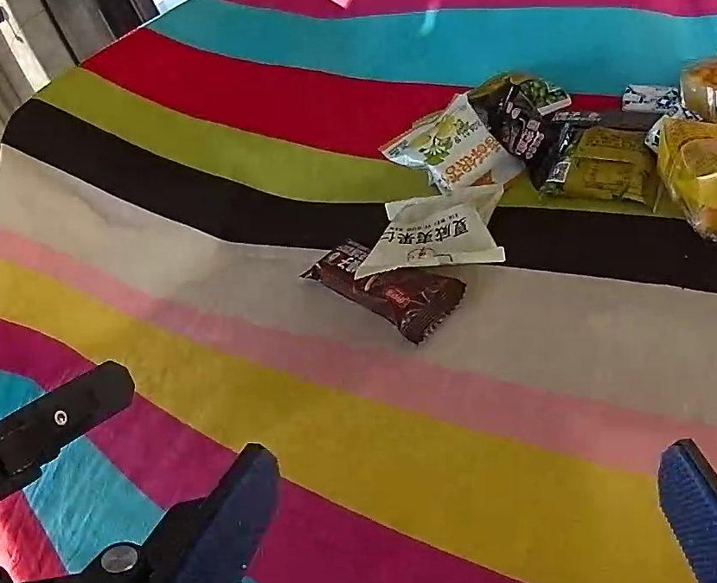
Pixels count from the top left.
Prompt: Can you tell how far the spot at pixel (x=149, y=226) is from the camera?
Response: 391 mm

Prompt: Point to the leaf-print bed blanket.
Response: I can't see the leaf-print bed blanket here.

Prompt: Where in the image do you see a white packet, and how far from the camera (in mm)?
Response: (x=438, y=240), 242 mm

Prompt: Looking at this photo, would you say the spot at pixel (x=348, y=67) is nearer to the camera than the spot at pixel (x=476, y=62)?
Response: Nope

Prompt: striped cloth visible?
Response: Yep

